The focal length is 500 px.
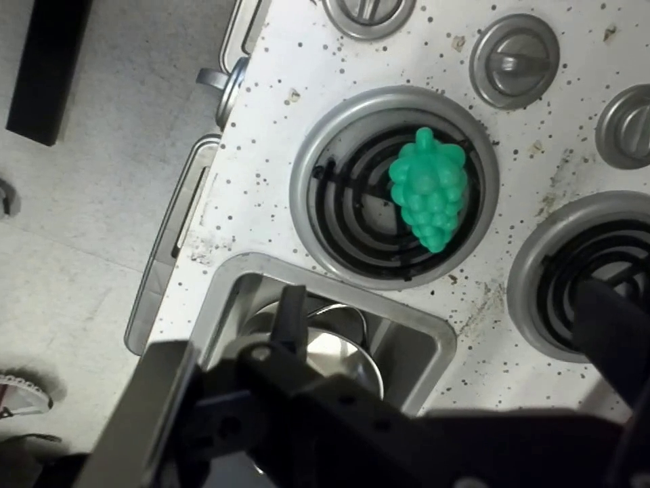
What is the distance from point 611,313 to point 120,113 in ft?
2.809

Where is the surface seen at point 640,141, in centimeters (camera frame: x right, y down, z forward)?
(19.7, -6.4, 29.9)

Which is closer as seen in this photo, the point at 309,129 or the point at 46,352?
the point at 309,129

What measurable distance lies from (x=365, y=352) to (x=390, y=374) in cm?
5.0

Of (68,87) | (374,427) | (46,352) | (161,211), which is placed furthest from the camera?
(46,352)

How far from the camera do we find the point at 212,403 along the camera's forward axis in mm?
97

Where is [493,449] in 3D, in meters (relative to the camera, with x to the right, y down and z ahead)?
(0.026, 0.032, 0.076)

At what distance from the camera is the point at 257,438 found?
0.110m

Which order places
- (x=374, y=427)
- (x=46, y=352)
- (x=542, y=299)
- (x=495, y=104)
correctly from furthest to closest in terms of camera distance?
(x=46, y=352)
(x=542, y=299)
(x=495, y=104)
(x=374, y=427)

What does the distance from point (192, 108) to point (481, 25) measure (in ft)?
2.122

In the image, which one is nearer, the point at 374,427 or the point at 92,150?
the point at 374,427

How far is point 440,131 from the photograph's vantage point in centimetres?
29.7

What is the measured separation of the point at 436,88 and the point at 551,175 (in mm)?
99

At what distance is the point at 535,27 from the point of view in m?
0.279

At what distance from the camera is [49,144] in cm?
82.8

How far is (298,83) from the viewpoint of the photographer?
296 millimetres

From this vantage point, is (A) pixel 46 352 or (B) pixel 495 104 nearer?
(B) pixel 495 104

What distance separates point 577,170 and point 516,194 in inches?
1.65

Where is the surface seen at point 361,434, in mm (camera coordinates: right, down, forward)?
(7, 35, 91)

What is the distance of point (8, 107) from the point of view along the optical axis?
83.3 cm

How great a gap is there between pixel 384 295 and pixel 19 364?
0.968 m

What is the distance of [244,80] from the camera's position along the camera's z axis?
0.295 metres

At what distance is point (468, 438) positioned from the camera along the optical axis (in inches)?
3.18
